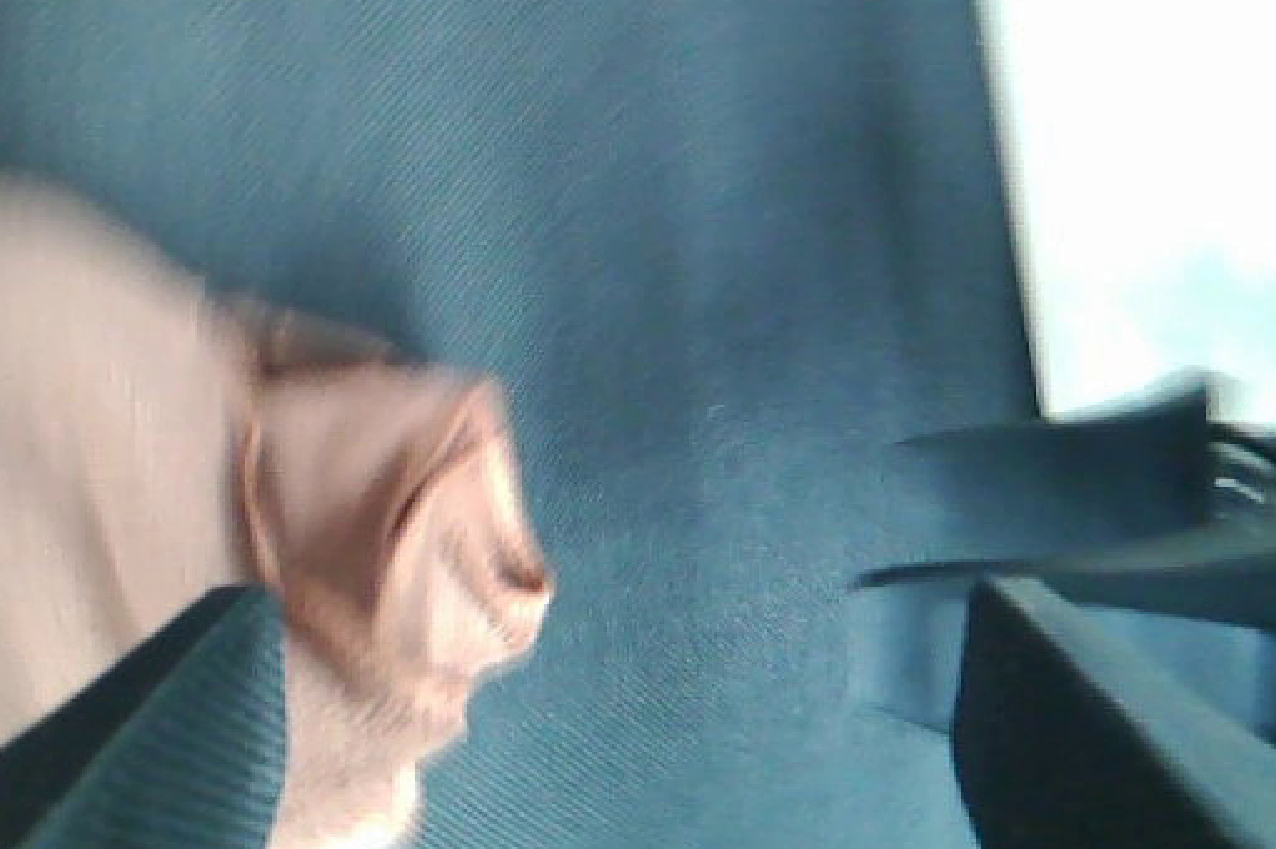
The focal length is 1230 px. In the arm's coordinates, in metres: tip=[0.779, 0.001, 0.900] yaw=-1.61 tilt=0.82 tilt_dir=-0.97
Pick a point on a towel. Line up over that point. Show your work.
Towel: at (78, 478)
Where the gripper would land: (66, 561)
Error right in the picture ~ 0.001 m
Error up in the picture ~ 0.016 m
Picture right, in the arm's axes = (cos(yaw), sin(yaw)) = (cos(-1.61), sin(-1.61)) = (-0.039, -0.999)
Picture up, in the arm's axes = (-sin(yaw), cos(yaw)) = (0.999, -0.039)
Move = error right * picture right + error up * picture up = 0.001 * (-0.039, -0.999) + 0.016 * (0.999, -0.039) = (0.016, -0.002) m
Target = tip + move = (0.779, 0.001) + (0.016, -0.002) = (0.795, -0.001) m
Distance to move = sqrt(0.016**2 + (-0.002)**2) = 0.016 m
Already lined up (within 0.02 m)? 0.016 < 0.02, so yes
